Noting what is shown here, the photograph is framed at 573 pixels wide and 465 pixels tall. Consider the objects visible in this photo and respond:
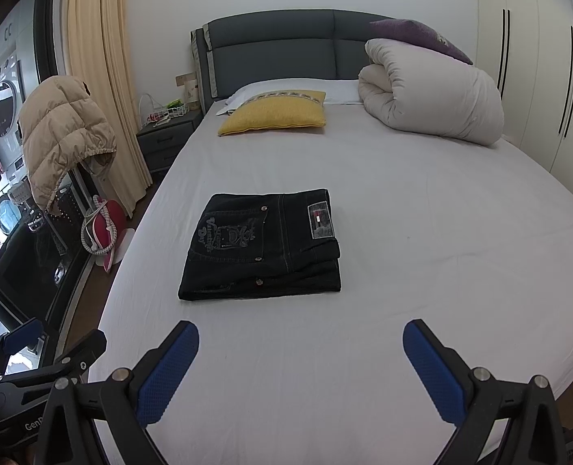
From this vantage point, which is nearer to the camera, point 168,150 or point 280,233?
point 280,233

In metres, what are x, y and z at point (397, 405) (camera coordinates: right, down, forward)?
(0.138, 0.219, 0.238)

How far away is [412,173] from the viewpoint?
65.5cm

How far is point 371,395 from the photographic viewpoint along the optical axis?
254 mm

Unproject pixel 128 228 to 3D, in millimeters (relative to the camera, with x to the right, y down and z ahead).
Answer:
(-1141, -44, 1549)

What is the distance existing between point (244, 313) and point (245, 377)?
0.326 feet

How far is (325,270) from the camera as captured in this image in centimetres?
39.1

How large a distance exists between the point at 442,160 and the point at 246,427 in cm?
92.0

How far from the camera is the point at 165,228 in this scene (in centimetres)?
54.9

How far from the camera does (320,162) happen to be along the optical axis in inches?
28.32

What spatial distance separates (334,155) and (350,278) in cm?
47.3

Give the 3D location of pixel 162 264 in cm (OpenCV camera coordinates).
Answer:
(-25.0, 6.2, 45.8)

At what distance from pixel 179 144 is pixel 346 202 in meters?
1.677

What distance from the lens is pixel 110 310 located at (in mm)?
374

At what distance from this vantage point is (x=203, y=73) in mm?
1545

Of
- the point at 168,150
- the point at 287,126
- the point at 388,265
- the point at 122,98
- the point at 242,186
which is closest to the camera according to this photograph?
the point at 388,265

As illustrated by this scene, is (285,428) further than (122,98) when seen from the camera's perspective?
No

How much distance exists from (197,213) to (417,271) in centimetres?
50.1

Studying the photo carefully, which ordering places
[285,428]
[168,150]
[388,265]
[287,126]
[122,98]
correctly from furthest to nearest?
1. [168,150]
2. [122,98]
3. [287,126]
4. [388,265]
5. [285,428]

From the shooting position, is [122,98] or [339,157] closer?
[339,157]

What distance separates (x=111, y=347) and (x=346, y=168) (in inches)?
27.47

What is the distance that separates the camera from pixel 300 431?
22.7 centimetres

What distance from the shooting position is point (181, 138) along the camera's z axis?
1733 millimetres
